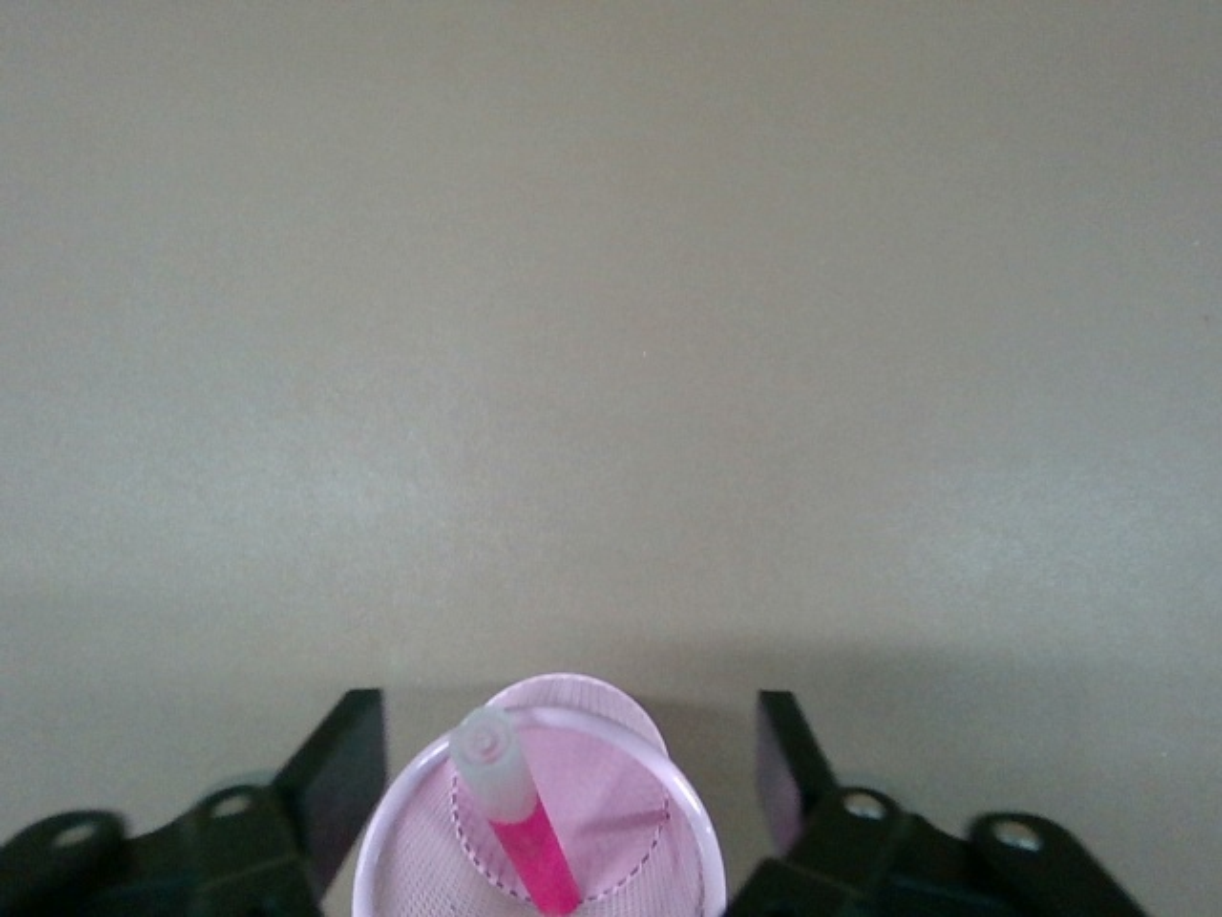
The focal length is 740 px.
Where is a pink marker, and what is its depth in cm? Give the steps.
Location: (485, 749)
Edge pixels: (491, 824), (540, 804)
Size in the image = sqrt((540 - 491)^2 + (824 - 804)^2) = 53 px
Actual size ≈ 1.3 cm
Distance = focal length * actual size / size in the image = 740 * 1.3 / 53 = 18.2 cm
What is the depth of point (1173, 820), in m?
0.271
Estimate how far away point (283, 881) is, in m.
0.086
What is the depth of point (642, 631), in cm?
27.8
